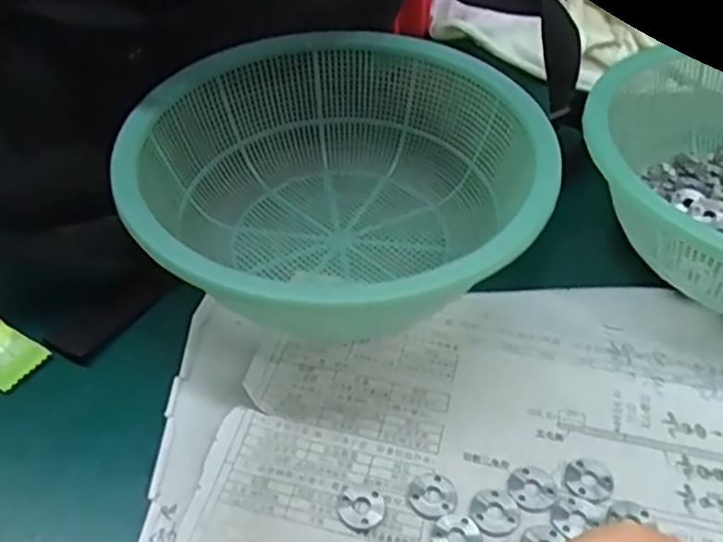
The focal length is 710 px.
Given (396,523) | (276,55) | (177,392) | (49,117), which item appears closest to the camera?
(396,523)

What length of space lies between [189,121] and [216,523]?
194mm

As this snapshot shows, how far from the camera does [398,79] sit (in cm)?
37.9

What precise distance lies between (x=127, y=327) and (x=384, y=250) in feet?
0.416

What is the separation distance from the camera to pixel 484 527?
248 millimetres

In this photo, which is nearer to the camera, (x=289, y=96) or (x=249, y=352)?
(x=249, y=352)

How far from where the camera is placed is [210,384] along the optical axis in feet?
0.941

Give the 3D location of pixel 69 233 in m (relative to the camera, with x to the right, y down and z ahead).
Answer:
(-0.135, -0.017, 0.329)

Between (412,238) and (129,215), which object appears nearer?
(129,215)

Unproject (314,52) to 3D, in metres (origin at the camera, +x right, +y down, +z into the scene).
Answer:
(-0.025, -0.115, 0.372)

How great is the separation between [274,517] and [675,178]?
26.6 cm

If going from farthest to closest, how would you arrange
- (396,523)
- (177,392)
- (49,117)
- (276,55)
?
(276,55) → (49,117) → (177,392) → (396,523)

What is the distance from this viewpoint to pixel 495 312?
1.056 feet

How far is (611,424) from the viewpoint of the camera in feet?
0.915

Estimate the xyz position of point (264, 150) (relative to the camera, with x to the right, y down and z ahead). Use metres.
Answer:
(-0.053, -0.066, 0.385)

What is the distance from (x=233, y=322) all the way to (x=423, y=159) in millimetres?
142

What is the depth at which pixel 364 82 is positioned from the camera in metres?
0.385

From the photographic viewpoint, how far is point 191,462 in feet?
0.870

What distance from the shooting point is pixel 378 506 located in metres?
0.254

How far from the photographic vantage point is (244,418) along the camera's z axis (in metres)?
0.277

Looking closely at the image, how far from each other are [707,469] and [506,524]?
0.266ft

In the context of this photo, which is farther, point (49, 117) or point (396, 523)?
point (49, 117)

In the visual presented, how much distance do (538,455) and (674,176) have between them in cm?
18.7
